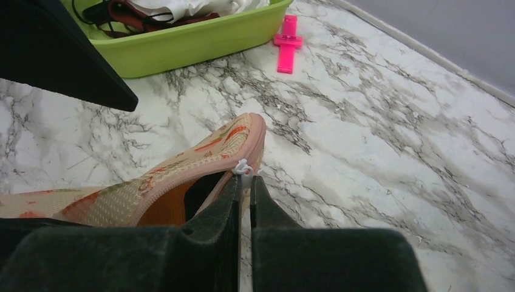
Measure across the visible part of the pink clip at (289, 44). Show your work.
Real size ≈ 4.7 cm
Edges: (274, 44), (301, 44)
Apparent size = 301 - 274 = 27 px
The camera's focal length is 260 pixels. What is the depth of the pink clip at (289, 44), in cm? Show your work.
Distance from the camera = focal length · real size / apparent size = 260 · 4.7 / 27 = 45.3 cm
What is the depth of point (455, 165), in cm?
34.0
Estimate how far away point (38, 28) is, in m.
0.106
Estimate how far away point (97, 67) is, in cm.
12.6
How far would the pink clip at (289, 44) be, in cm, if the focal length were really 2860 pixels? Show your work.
Distance from the camera = focal length · real size / apparent size = 2860 · 4.7 / 27 = 497.9 cm
